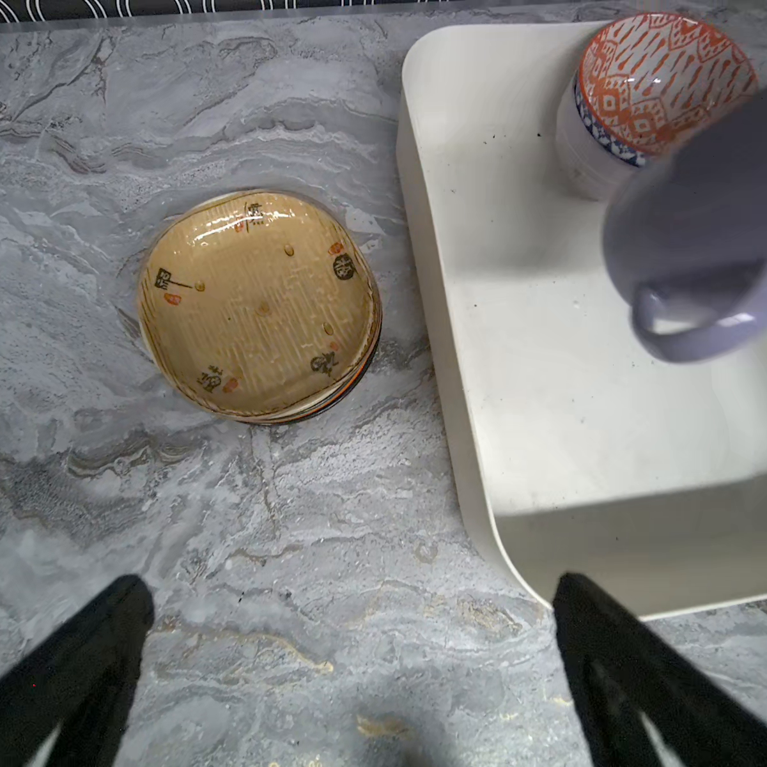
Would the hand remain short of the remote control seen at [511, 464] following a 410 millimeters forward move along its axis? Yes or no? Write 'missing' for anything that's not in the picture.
missing

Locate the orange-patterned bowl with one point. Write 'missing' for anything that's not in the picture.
[666, 80]

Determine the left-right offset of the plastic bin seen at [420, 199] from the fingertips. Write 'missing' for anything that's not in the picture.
48 millimeters to the right.

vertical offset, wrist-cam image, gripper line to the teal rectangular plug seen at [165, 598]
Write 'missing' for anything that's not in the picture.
missing

